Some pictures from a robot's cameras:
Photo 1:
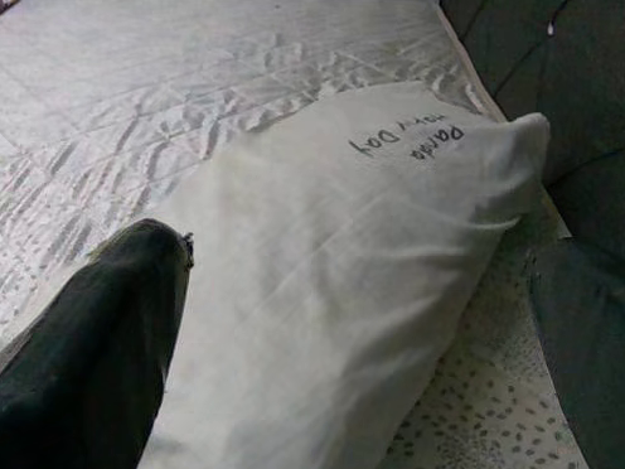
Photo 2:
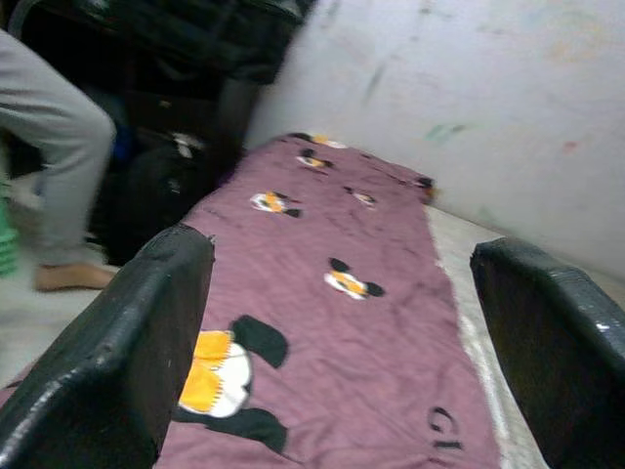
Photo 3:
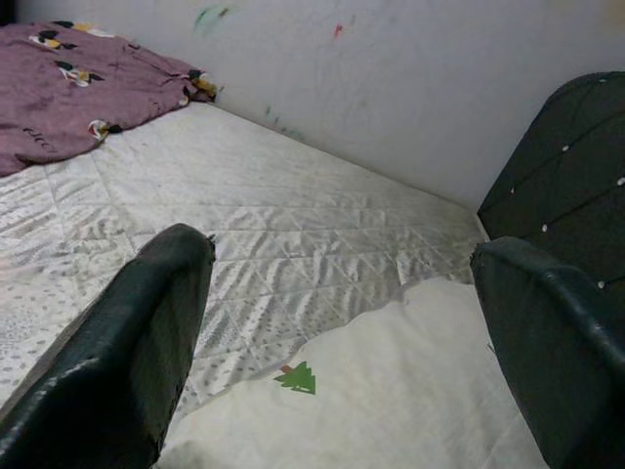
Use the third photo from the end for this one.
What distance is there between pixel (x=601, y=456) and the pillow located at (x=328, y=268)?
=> 33.7 cm
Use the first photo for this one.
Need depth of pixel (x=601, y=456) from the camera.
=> 7.9 cm
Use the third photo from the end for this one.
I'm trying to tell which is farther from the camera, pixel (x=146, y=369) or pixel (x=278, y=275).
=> Pixel (x=278, y=275)
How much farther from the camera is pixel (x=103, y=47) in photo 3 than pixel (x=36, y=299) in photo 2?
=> 33.8 cm
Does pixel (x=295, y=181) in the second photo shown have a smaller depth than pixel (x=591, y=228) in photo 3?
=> No
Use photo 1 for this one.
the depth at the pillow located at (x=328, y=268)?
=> 41.5 cm
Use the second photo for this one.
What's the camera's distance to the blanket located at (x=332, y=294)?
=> 76.9 cm
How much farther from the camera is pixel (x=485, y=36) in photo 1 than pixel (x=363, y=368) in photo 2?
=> 39.0 cm
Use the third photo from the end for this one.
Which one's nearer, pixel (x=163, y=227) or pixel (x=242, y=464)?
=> Pixel (x=163, y=227)
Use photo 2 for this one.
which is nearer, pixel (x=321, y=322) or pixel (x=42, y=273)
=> Pixel (x=321, y=322)
